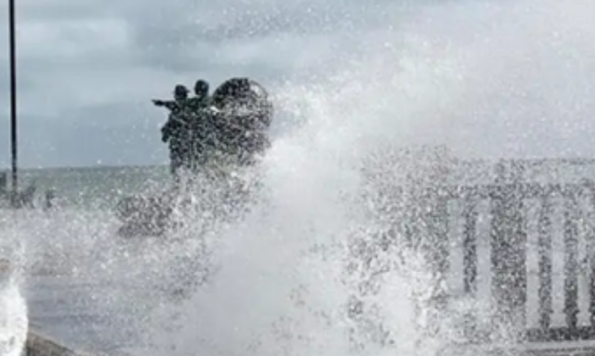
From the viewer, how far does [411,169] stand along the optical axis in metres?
7.99

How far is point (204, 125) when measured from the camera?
66.8 ft

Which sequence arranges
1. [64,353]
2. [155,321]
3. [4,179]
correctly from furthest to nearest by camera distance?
[4,179], [155,321], [64,353]

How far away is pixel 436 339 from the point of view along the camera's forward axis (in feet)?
25.3

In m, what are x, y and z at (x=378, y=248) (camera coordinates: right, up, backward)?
(0.46, -0.40, -7.16)

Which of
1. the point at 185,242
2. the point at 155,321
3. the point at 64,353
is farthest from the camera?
the point at 185,242

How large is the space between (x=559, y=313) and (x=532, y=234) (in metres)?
1.64

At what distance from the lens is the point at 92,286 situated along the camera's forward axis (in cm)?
1371

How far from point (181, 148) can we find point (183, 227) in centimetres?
149

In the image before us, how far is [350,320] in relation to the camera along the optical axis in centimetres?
597

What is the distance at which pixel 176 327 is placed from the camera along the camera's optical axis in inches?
323

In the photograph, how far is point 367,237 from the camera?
23.3 feet

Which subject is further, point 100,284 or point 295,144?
point 100,284

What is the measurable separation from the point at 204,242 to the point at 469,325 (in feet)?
6.66

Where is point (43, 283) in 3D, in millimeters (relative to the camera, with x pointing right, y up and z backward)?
(-2911, -1204, -14187)

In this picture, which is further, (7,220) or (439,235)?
(7,220)

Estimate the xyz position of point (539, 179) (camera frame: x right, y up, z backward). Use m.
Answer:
(1.61, -0.01, -8.46)

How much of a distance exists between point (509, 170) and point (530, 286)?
3605 mm

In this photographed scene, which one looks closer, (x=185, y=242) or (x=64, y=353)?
(x=64, y=353)

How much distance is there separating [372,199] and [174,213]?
1236cm

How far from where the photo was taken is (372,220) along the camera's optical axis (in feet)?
24.5

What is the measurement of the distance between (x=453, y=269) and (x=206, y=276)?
2781 millimetres

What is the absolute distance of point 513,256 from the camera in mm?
8179
